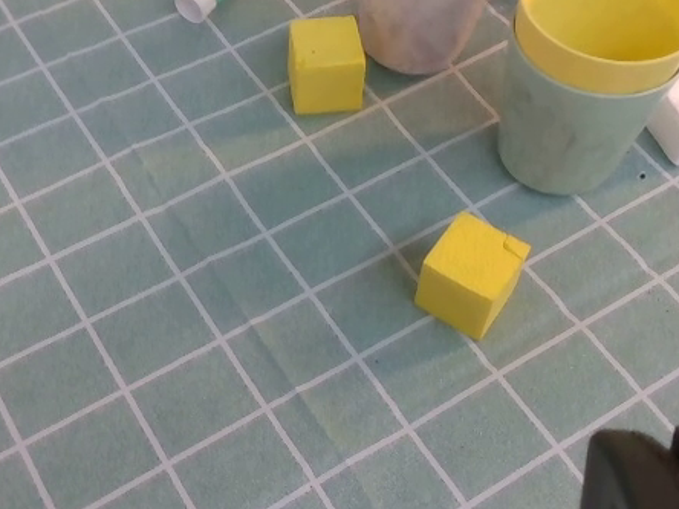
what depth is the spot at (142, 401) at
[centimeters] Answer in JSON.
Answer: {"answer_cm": 39.8}
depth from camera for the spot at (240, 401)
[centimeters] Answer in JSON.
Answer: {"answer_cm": 40.0}
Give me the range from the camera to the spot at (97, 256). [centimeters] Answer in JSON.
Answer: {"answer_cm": 43.9}
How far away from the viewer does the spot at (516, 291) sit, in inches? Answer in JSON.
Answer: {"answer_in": 17.3}
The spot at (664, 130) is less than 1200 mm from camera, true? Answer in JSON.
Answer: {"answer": true}
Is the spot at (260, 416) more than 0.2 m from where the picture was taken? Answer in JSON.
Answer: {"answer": true}
